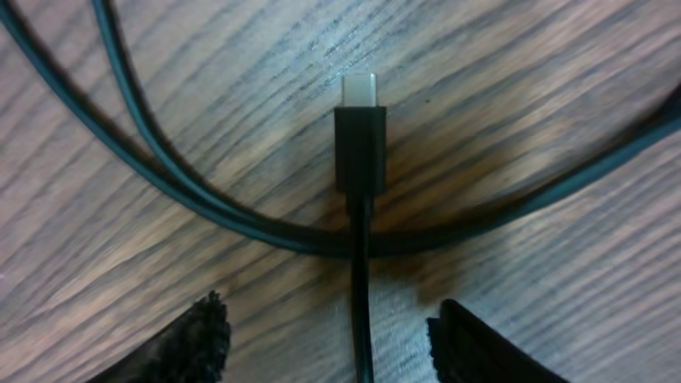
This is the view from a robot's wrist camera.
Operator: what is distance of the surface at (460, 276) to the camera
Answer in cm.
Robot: 11 centimetres
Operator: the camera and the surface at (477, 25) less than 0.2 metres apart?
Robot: Yes
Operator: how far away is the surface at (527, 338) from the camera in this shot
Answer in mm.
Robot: 109 millimetres
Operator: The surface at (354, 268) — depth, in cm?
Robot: 10 centimetres
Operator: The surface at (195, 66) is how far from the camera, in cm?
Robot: 10 centimetres
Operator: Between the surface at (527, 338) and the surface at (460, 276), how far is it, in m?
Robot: 0.03 metres
